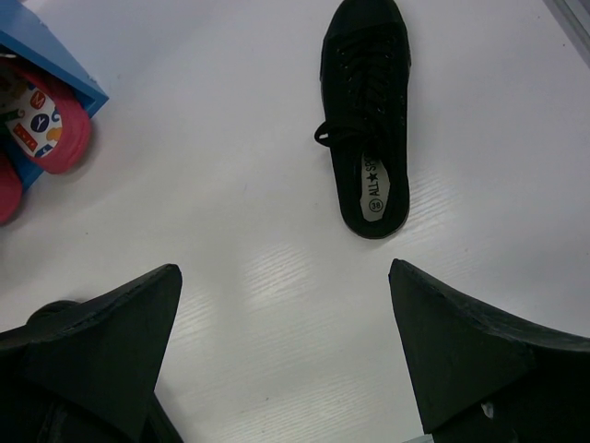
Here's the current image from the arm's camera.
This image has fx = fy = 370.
In this image, the depth of point (206, 37) is roughly 438 mm.
Point (217, 203) is at a depth of 406 mm.
Point (289, 60) has a depth from the camera of 408 mm.
